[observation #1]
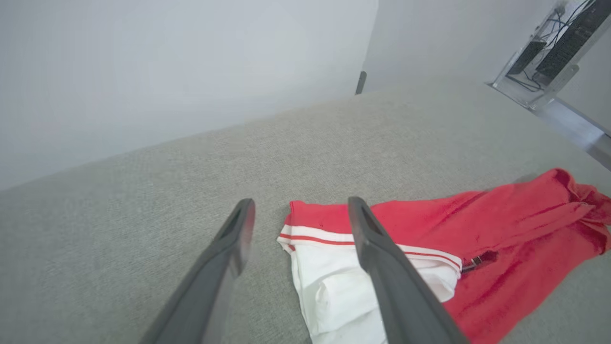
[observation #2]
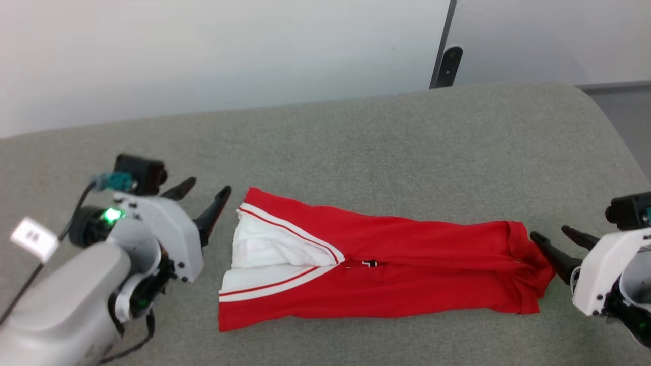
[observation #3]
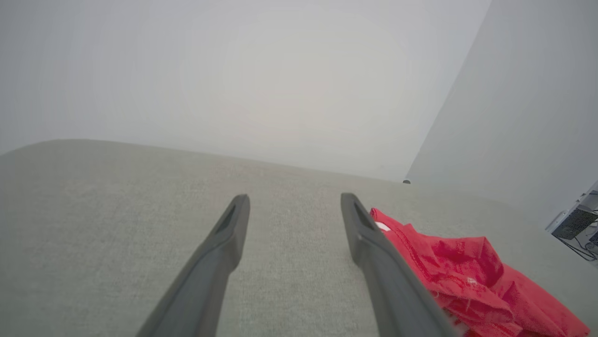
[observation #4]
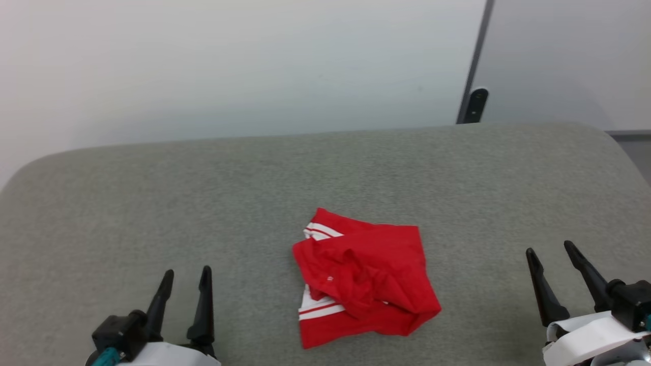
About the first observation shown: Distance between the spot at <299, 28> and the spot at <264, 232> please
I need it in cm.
43.1
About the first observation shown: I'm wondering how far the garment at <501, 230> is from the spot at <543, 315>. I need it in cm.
9.3
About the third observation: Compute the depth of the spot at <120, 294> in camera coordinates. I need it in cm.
18.1
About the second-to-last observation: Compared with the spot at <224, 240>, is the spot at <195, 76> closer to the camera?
Nope
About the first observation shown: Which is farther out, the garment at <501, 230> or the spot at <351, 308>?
garment at <501, 230>
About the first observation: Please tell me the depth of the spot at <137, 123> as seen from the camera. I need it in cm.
46.8
